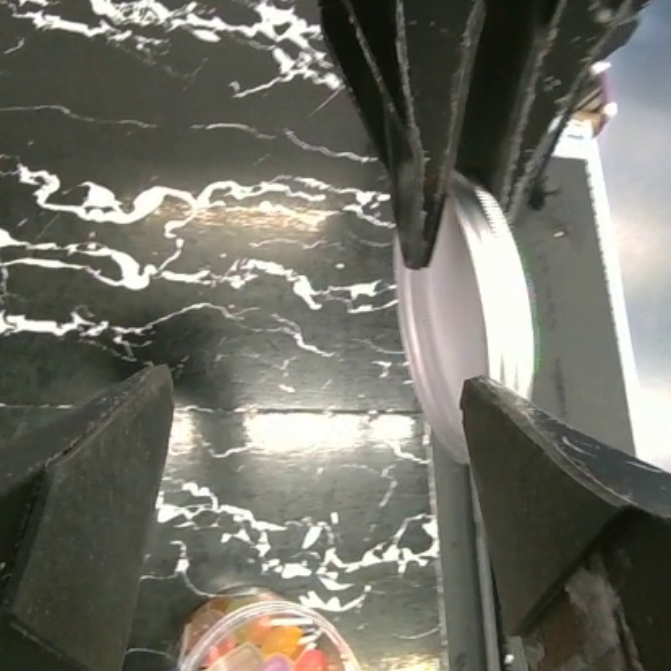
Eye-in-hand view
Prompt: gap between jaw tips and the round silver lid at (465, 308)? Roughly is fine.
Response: 4 centimeters

